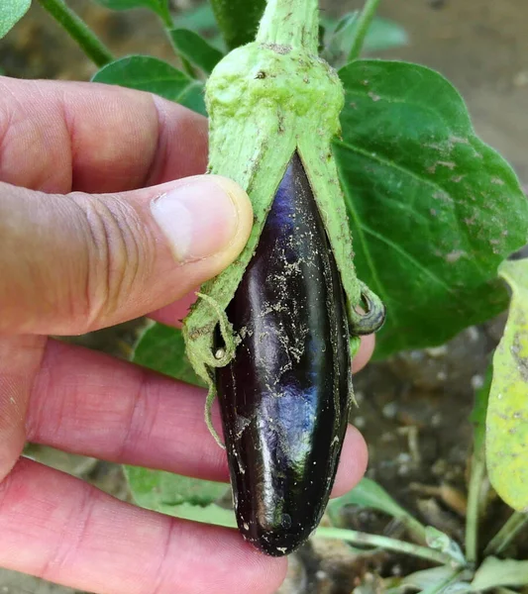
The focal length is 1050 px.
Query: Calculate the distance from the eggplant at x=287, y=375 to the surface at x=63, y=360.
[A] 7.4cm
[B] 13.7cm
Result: [A]
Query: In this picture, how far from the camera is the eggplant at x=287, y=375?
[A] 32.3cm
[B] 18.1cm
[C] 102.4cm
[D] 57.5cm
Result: [B]
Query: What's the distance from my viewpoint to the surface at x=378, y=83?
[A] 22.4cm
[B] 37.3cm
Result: [A]
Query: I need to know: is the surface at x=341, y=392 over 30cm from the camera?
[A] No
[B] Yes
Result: [A]
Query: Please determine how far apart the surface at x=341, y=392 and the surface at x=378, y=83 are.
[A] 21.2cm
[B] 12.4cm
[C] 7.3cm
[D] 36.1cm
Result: [C]
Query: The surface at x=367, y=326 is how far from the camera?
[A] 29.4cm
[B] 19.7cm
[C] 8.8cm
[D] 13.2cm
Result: [B]
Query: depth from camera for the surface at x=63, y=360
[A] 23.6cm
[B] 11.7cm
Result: [A]
